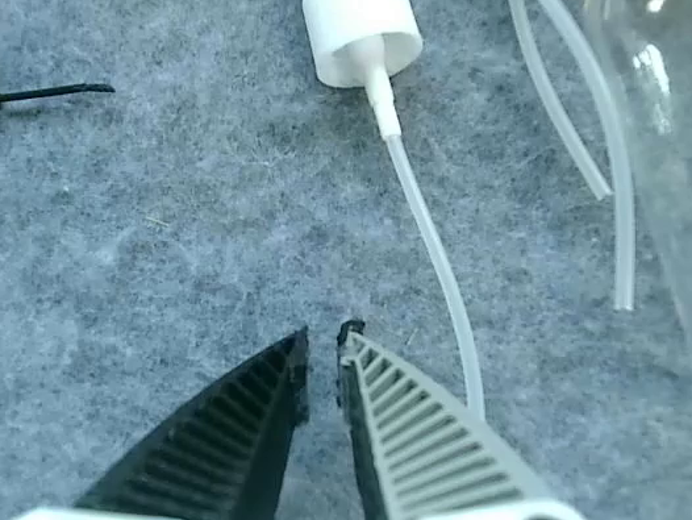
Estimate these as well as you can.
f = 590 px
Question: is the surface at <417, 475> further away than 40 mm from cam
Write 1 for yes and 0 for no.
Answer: 1

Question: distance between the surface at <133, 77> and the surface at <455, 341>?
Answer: About 100 mm.

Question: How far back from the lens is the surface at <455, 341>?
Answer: It's roughly 132 mm from the lens.

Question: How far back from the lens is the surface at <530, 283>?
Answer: The depth is 130 mm.

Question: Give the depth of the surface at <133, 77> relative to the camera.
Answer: Close to 145 mm.

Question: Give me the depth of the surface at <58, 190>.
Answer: Roughly 147 mm.

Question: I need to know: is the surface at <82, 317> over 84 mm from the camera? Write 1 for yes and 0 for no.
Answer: 1

